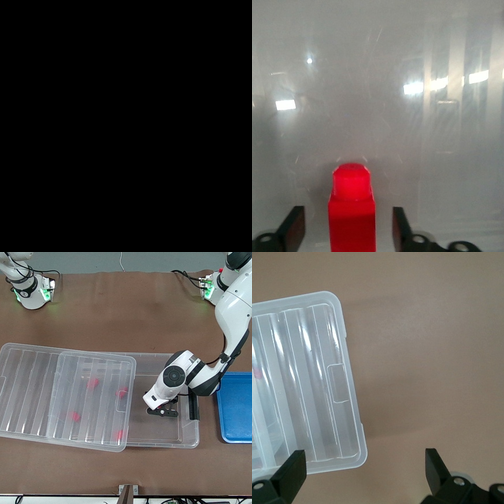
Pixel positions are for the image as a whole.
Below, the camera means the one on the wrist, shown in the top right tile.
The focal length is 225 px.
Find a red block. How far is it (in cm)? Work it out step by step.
Location: (351, 211)
Edge pixels: (327, 209), (375, 208)
Size in pixels = √((375 - 327)² + (209 - 208)²) = 48 px
Actual size ≈ 3.1 cm
Depth = focal length × actual size / size in pixels = 225 × 3.1 / 48 = 14.5 cm
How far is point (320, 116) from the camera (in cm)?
16.9
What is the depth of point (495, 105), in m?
0.171
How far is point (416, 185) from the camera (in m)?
0.180
